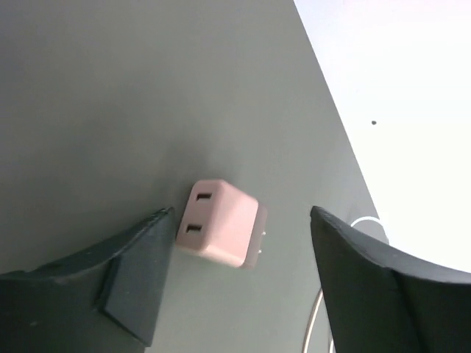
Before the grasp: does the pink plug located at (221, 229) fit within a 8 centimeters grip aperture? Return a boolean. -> True
